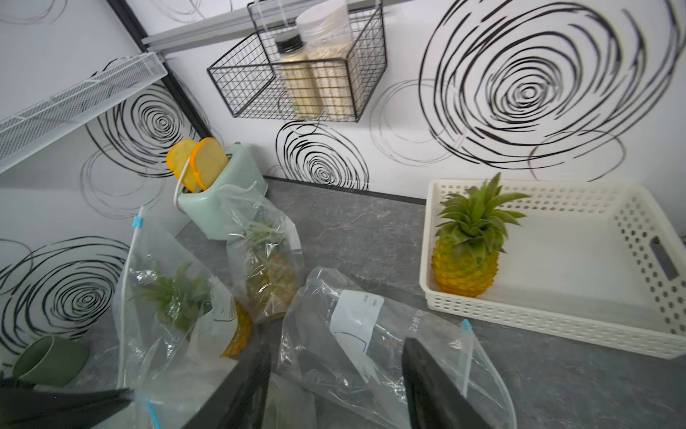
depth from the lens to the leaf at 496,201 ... 0.31 m.
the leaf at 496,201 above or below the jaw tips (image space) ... Above.
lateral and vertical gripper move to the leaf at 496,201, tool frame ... Right by 0.21 m, down by 0.04 m.
